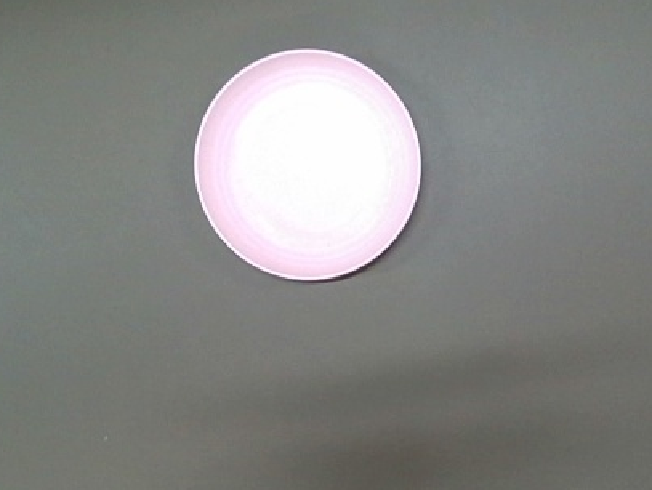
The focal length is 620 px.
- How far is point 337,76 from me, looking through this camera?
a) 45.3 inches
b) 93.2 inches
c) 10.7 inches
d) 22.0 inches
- d)
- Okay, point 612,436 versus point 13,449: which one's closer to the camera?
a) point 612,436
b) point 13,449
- a)
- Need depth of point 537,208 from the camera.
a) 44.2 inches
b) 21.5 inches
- b)
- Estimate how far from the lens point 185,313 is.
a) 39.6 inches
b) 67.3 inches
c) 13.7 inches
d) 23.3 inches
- d)
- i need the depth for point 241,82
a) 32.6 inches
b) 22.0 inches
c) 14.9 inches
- b)
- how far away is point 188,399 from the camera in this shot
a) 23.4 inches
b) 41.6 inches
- a)
